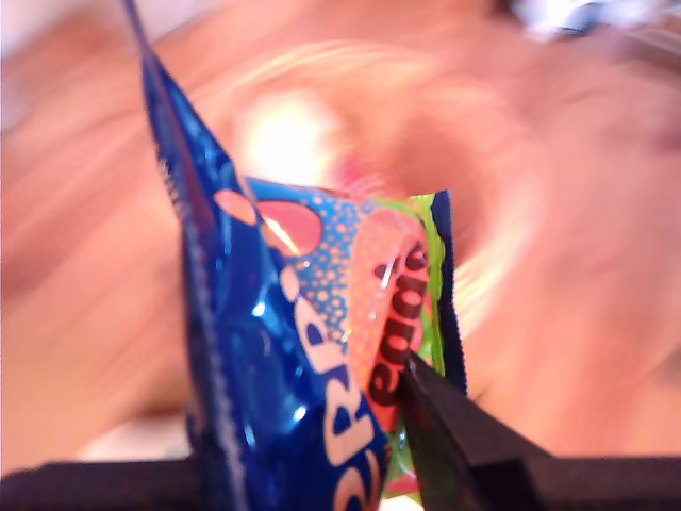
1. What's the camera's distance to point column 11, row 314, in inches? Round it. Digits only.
14
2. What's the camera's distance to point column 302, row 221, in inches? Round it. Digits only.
4
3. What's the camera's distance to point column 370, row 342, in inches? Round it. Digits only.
4
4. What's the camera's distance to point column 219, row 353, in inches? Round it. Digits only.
3
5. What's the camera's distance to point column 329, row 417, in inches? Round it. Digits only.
3
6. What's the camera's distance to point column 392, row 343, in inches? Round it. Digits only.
4
